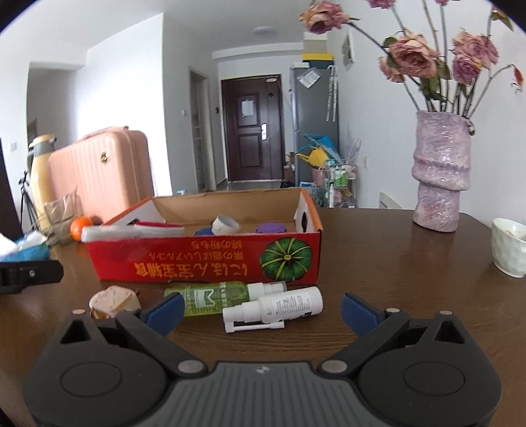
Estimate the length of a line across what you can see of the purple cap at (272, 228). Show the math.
Real size ≈ 5.0 cm
Endpoints: (257, 228), (286, 228)
Size in pixels = 286 - 257 = 29 px
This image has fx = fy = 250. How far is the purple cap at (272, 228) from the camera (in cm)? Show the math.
Distance from the camera = focal length × real size / size in pixels = 250 × 5.0 / 29 = 43.1 cm
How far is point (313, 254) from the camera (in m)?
0.272
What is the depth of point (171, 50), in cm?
224.3
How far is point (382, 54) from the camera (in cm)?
98.2
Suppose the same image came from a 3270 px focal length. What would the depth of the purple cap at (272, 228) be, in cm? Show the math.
Distance from the camera = focal length × real size / size in pixels = 3270 × 5.0 / 29 = 563.8 cm
